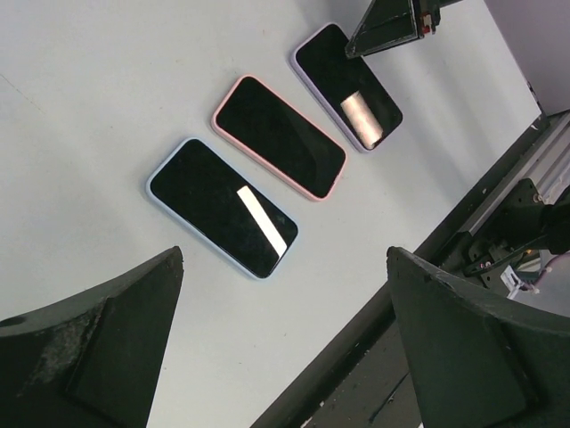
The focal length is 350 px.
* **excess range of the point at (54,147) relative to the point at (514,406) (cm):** 22.5
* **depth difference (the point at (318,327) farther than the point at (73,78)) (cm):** 7.4
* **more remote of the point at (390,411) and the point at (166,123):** point at (390,411)
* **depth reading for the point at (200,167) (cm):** 33.6
